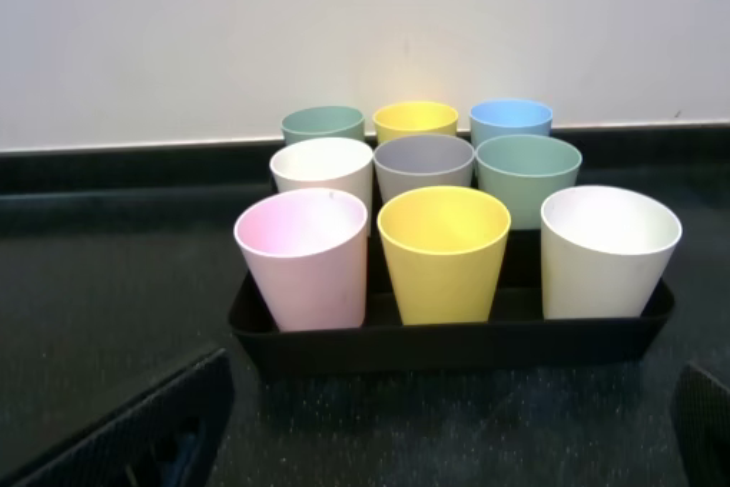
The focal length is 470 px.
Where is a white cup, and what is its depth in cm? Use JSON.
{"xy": [611, 231], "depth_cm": 29.5}
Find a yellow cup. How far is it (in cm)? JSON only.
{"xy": [407, 115], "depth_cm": 47.1}
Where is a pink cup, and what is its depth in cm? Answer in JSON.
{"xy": [299, 229], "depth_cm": 29.7}
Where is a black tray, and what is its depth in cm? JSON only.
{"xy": [521, 340], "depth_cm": 26.7}
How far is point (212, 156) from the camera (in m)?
0.51
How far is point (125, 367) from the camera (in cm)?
30.1
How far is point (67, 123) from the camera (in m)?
0.50
